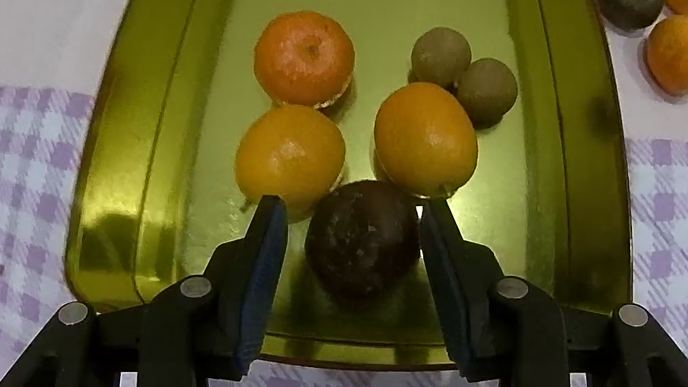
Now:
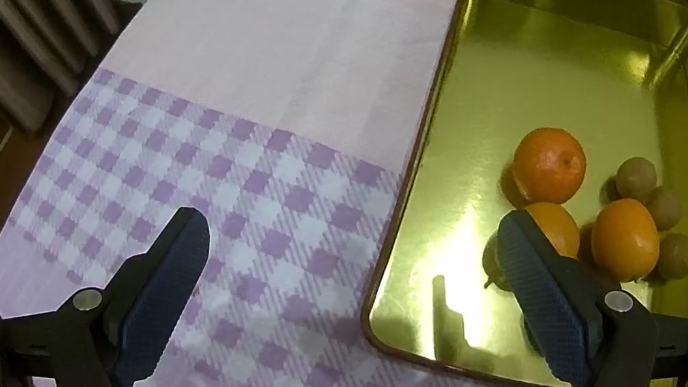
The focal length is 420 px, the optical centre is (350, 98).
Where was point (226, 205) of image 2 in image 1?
[10, 178]
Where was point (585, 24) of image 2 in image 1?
out of view
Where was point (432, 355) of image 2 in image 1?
hidden
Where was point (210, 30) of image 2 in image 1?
[1, 9]
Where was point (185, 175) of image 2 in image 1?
out of view
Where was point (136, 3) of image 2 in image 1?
hidden
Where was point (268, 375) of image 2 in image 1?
hidden
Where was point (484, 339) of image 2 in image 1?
hidden
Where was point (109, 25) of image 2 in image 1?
out of view
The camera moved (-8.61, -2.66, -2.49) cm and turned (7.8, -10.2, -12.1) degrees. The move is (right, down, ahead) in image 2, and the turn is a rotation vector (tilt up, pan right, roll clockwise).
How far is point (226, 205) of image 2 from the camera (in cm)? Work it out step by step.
In image 1: (10, 178)
Lens distortion: too large to triangulate
Depth ≈ 20.9 cm
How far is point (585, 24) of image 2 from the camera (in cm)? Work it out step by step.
In image 1: out of view, so can't triangulate
Depth ≈ 25.7 cm
